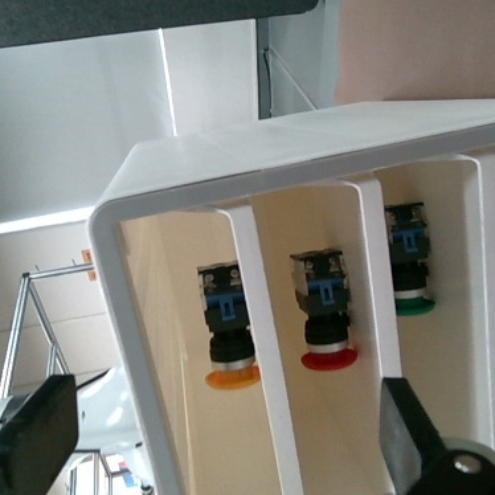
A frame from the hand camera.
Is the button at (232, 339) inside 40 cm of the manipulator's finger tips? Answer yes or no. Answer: yes
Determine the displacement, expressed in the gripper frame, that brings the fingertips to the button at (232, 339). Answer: 0.8 cm left, 3.4 cm down and 15.9 cm forward
